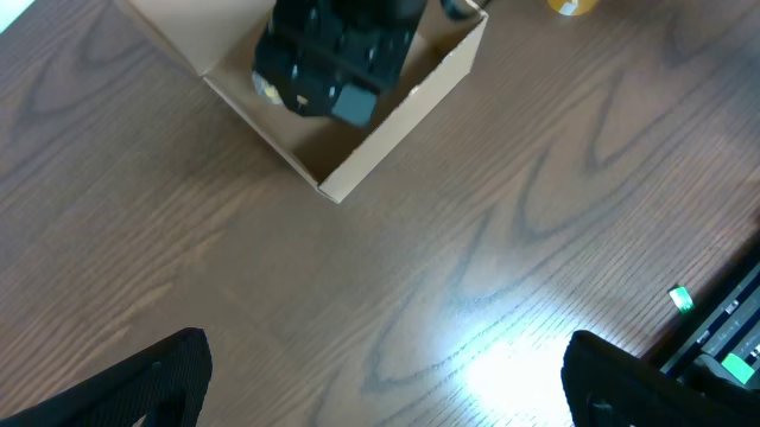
How far left or right of the fingertips is the box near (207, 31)? (Unit: centimeters) Answer in a sentence. Seen from the wrist camera, the box is offset from the fingertips by 14.4cm to the left.
how far up or down should you move the gripper, in its own frame, to line up on the box? (Unit: centimeters) Answer in a sentence. According to the wrist camera, the box sits relative to the claw's center line at 6.9cm up.
How far ahead of the fingertips is the box, measured along the gripper's pointing direction? (Unit: centimeters) Answer in a sentence. Measured along the approach axis, the fingertips are short of the box by 27.7cm.
